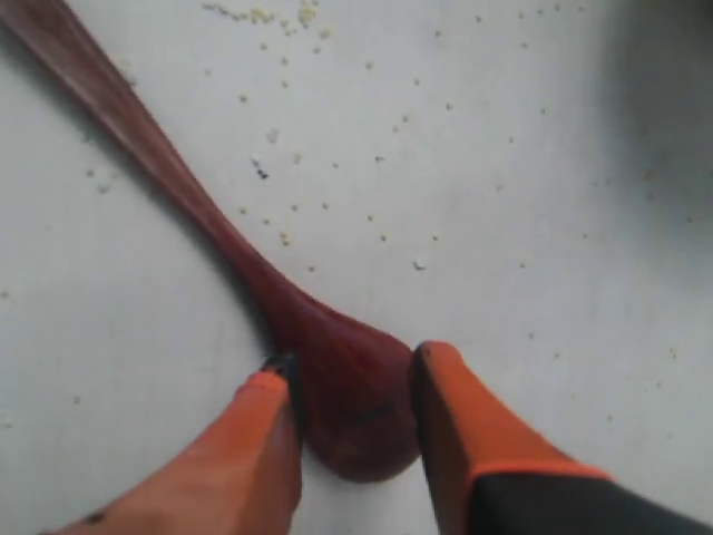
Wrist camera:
What is the distance that the fingertips are from the wooden spoon at 168,167? Answer: 2.8 in.
